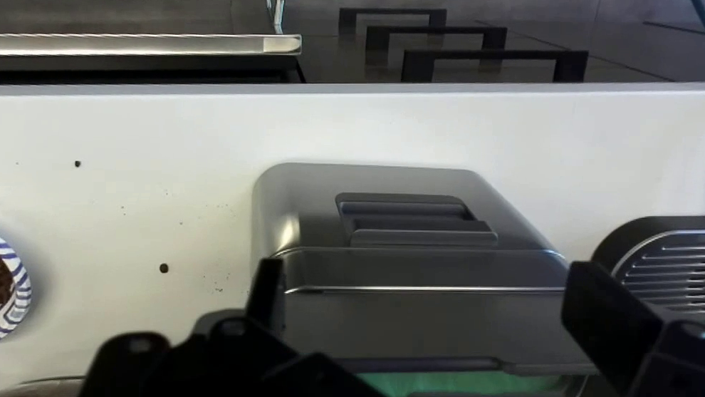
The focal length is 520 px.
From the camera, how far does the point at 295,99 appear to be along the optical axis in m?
0.477

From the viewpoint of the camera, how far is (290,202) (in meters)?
0.417

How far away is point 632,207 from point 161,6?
0.774m

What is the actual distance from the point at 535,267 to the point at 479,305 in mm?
73

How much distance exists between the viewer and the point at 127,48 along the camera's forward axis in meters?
0.481

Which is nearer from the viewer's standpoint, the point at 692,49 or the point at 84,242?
the point at 84,242

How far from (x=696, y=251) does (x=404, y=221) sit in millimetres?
379

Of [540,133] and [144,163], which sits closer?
[144,163]

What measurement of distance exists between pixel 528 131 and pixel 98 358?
1.619 feet

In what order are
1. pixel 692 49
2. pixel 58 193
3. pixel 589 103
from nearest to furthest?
pixel 58 193 → pixel 589 103 → pixel 692 49

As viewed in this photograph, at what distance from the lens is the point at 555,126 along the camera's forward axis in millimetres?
532

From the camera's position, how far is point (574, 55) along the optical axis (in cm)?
63.1

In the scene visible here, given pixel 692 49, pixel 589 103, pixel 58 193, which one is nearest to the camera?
pixel 58 193

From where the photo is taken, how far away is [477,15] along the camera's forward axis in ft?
4.397

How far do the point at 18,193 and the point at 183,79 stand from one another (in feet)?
0.605

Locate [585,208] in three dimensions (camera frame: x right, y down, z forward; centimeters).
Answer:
(25.0, 1.1, 57.8)

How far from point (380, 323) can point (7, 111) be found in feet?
1.225

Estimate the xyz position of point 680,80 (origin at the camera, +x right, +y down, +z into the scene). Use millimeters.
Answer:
(343, -123, 574)

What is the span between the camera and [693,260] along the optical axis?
1.913ft

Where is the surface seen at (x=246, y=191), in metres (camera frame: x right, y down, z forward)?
(-0.103, -0.007, 0.504)

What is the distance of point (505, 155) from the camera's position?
0.536 m

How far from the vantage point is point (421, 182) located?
48.7 cm

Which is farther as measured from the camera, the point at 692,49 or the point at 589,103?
the point at 692,49
